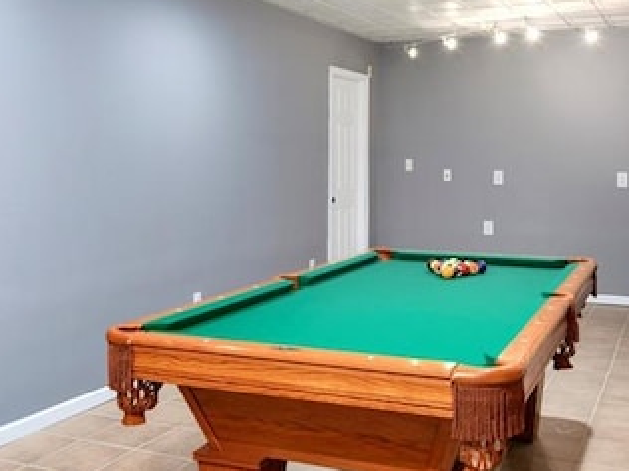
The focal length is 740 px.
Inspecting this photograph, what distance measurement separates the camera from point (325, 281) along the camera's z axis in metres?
3.07

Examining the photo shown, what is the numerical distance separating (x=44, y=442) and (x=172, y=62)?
2120 millimetres

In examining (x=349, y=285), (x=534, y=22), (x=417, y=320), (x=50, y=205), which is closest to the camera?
(x=417, y=320)

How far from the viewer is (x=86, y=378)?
381 cm

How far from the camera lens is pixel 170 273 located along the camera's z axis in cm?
431

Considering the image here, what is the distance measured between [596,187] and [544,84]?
995mm

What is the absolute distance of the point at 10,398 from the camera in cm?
341

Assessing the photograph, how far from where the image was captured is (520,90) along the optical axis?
6.32 m

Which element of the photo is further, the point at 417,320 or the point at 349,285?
the point at 349,285

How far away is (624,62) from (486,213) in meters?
1.72

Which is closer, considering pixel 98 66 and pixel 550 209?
pixel 98 66

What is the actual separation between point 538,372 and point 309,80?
424cm

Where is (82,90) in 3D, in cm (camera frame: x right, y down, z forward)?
(-111, -71, 368)

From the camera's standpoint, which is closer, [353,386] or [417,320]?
[353,386]

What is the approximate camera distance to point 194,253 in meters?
4.49

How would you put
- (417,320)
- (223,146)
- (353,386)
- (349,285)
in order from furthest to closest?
(223,146) > (349,285) > (417,320) > (353,386)

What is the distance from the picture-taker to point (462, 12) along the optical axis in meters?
5.37

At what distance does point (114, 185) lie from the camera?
153 inches

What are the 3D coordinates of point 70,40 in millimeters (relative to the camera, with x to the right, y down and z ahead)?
(-1146, -926, 3601)

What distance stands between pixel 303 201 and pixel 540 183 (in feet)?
7.05

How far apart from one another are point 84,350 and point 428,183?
3882 mm

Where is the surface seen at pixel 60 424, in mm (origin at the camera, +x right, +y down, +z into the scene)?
(-1181, 886, 3602)

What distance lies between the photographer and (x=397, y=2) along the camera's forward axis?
5.09m
